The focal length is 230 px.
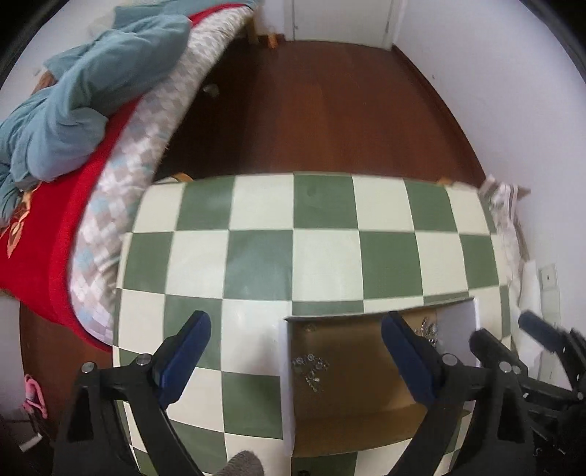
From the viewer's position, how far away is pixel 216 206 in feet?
0.88

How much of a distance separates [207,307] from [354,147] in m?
0.89

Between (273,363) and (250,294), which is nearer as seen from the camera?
(273,363)

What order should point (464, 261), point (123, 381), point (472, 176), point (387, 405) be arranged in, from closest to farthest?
point (123, 381), point (387, 405), point (464, 261), point (472, 176)

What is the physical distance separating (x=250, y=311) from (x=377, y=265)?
0.15 metres

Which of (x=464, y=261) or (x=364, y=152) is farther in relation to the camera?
(x=364, y=152)

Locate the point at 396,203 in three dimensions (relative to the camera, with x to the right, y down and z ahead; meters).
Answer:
(0.132, -0.059, 0.267)

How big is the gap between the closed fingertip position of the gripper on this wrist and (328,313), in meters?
0.11

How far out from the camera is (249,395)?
198mm

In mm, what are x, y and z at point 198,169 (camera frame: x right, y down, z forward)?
(-403, -330, 836)

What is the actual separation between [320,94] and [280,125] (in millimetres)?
349

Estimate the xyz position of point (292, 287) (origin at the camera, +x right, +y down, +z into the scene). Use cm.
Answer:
(-0.3, 4.1, 23.6)

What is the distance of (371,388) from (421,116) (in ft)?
4.46

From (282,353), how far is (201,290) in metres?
0.13

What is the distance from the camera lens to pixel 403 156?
0.86 m

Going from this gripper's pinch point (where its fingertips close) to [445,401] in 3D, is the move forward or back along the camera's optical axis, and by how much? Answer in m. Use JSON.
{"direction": "back", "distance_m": 0.084}

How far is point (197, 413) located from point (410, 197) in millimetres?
381

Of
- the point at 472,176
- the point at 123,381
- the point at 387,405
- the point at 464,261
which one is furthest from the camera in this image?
the point at 472,176

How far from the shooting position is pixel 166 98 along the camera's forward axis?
37.2 centimetres

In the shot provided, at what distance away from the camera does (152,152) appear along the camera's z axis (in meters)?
0.34

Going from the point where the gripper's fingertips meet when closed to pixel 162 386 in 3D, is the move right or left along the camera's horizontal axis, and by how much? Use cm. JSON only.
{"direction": "left", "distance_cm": 4.7}

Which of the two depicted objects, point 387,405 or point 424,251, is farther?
point 424,251

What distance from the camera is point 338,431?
0.16m

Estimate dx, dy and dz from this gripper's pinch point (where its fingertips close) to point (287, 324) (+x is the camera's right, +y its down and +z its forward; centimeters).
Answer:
(-0.6, 2.0, 2.7)

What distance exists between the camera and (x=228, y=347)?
0.707ft

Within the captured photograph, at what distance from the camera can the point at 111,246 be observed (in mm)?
266

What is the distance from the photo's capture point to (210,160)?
85.0 centimetres
